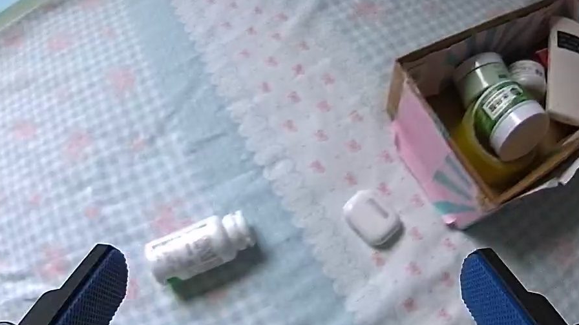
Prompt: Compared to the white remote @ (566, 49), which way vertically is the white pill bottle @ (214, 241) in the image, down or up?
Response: Down

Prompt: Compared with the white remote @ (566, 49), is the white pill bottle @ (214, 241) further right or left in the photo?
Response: Left

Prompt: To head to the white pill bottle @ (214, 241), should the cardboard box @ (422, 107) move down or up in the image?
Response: Down

